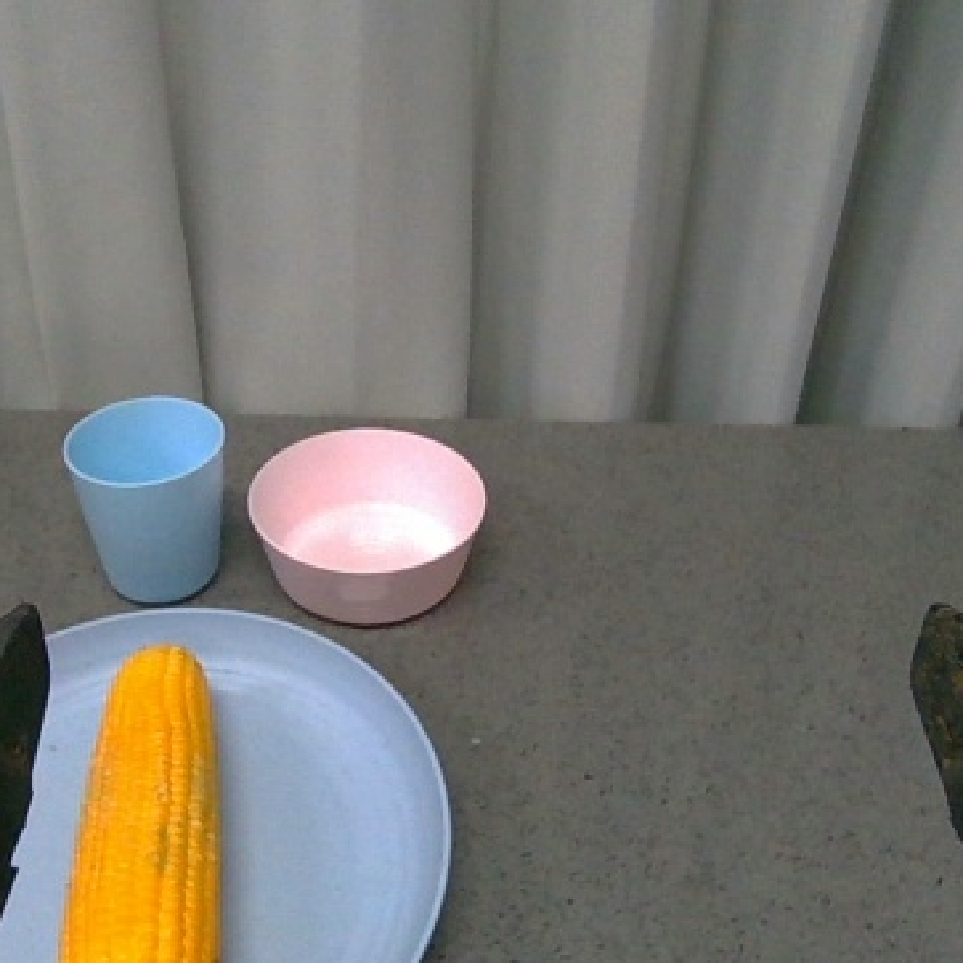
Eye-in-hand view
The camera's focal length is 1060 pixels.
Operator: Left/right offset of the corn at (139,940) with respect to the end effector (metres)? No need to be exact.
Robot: About 0.08 m left, I think.
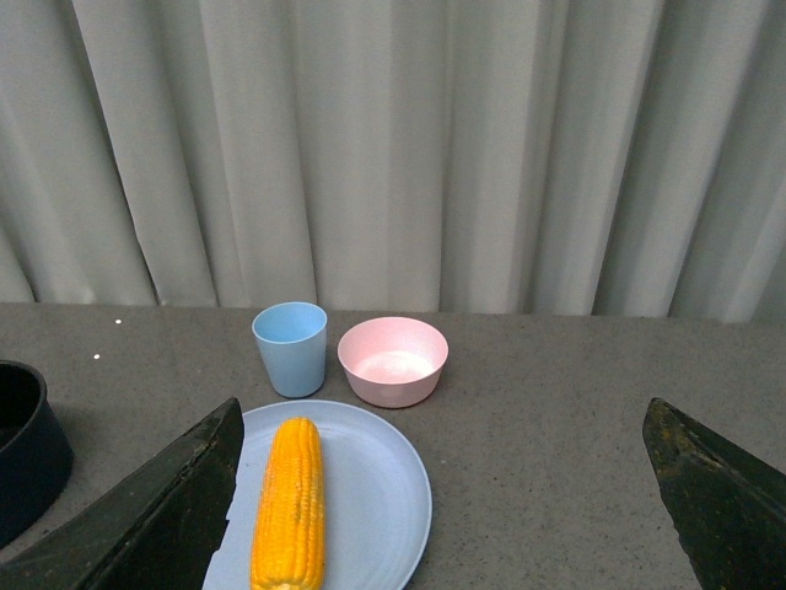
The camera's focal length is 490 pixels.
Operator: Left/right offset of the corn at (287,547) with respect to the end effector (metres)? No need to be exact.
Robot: About 0.08 m left, I think.
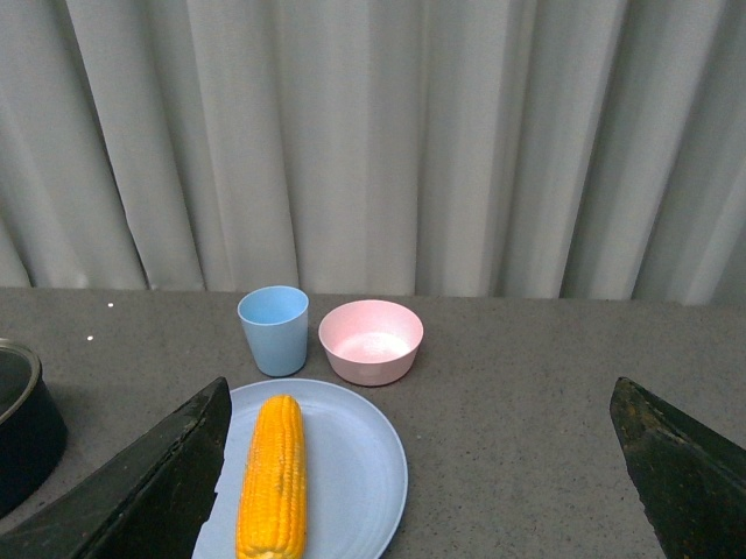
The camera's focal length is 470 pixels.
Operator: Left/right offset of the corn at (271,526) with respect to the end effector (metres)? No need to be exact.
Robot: About 0.08 m left, I think.
